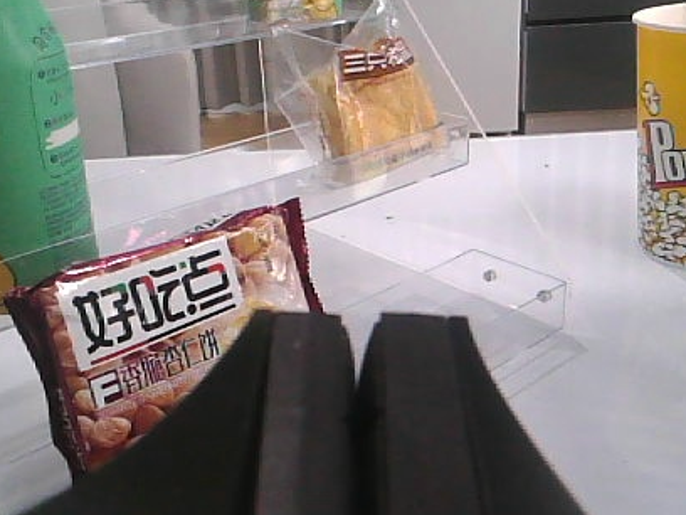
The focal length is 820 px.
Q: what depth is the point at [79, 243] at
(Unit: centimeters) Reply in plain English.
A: Maybe 37.7 centimetres.
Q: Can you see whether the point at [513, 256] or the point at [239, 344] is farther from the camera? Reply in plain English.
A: The point at [513, 256].
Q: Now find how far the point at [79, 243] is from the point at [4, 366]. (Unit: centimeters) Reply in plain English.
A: The distance is about 20.0 centimetres.
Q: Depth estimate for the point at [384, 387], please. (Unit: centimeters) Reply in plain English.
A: Approximately 9.6 centimetres.
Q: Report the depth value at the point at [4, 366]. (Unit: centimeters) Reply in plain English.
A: Roughly 53.6 centimetres.
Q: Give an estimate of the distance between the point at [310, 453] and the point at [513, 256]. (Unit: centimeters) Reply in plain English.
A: They're about 57.3 centimetres apart.
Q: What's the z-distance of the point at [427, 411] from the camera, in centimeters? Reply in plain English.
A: Somewhere near 9.2 centimetres.
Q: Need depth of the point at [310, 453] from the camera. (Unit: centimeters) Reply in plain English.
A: About 8.6 centimetres.
